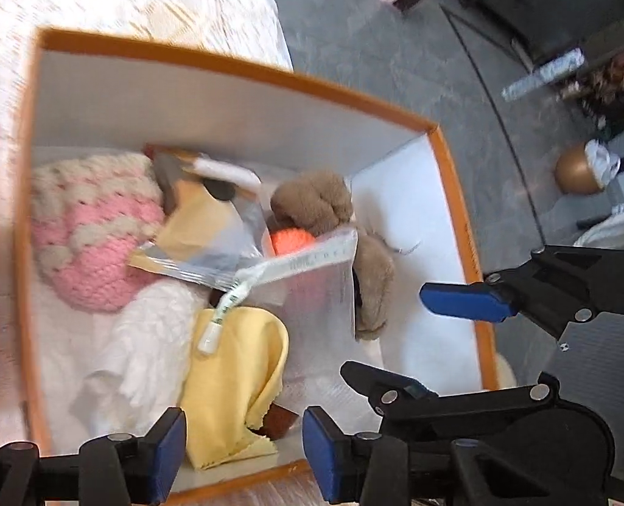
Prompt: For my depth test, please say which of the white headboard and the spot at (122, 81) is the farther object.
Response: I can't tell, because I don't see any white headboard.

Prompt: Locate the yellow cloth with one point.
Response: (237, 373)

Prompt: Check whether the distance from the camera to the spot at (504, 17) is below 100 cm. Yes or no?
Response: No

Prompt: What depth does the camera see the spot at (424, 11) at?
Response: Estimated at 182.1 cm.

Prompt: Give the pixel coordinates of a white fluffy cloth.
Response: (148, 348)

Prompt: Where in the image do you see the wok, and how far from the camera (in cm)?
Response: I can't answer that: there isn't a wok in the photo.

